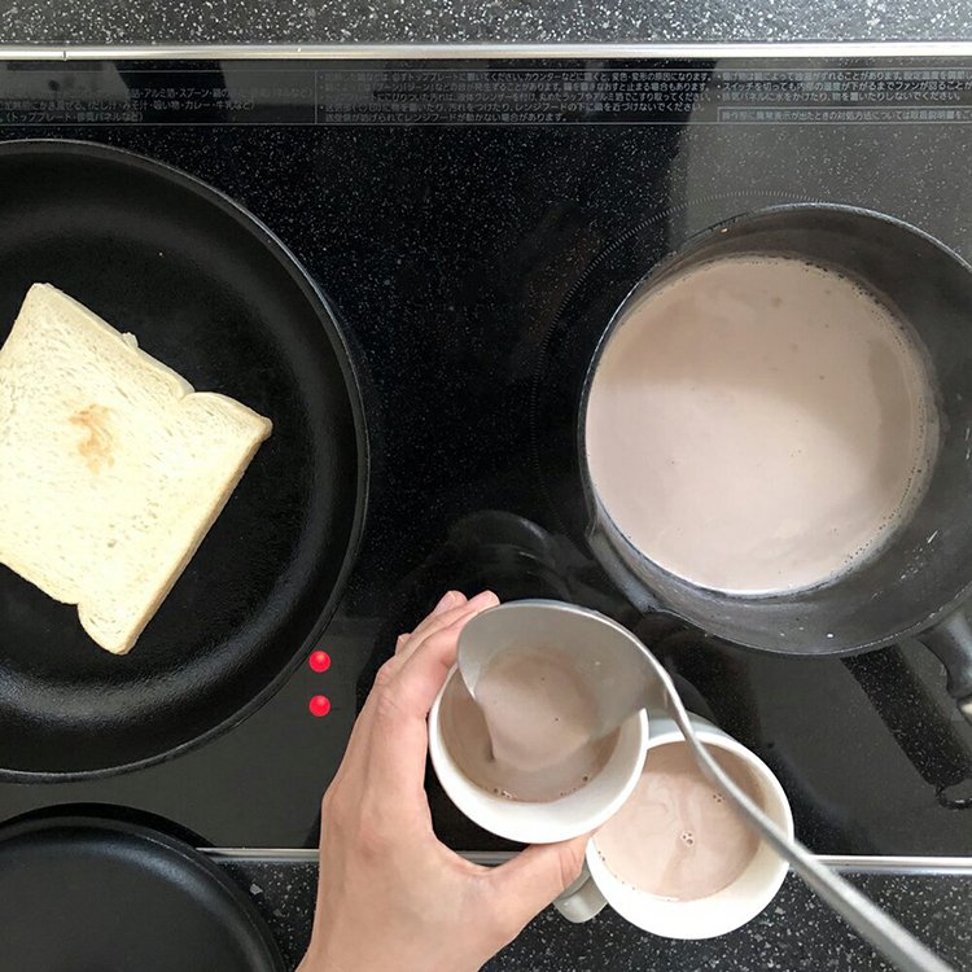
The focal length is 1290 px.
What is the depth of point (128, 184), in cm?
56.9
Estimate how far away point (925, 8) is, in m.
0.57
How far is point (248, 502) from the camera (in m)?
0.58
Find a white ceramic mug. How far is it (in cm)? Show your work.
Position in the image: (700, 910)
Edges: (570, 920), (775, 778)
Span in the image = √((775 − 570)² + (920 − 778)²) = 249 px
Real span ≈ 10.5 cm
Distance = focal length × real span / span in the image = 1290 × 10.5 / 249 = 54.4 cm
